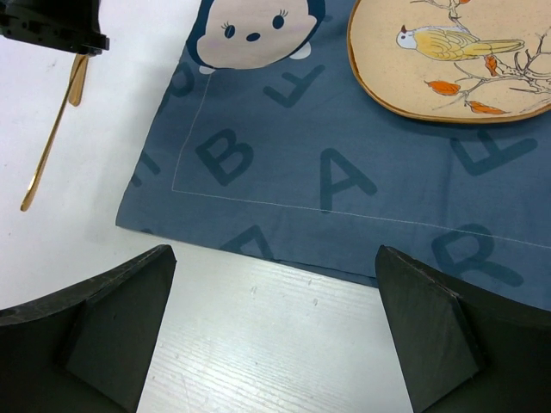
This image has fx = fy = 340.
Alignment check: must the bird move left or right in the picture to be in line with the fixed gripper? Left
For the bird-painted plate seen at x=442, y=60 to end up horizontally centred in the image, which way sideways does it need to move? Left
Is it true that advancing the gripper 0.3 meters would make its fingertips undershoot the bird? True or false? False
